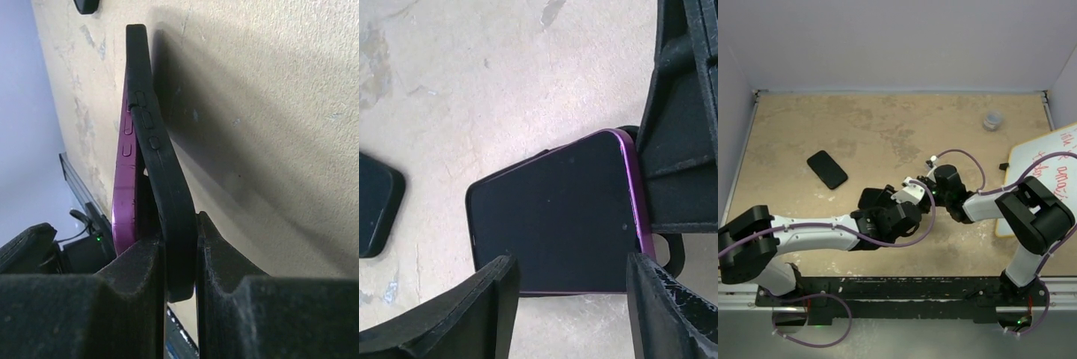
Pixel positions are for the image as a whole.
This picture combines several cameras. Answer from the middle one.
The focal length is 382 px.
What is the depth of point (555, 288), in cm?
18.8
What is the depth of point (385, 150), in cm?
31.4
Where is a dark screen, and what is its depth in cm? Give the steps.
Position in the image: (554, 217)
Opposite edges: (547, 150), (558, 294)
Size in the image = √((558 − 547)² + (294 − 150)²) = 144 px
True size ≈ 7.1 cm
Depth = focal length × true size ÷ size in the image = 382 × 7.1 ÷ 144 = 18.8 cm
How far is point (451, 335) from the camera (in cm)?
7.8
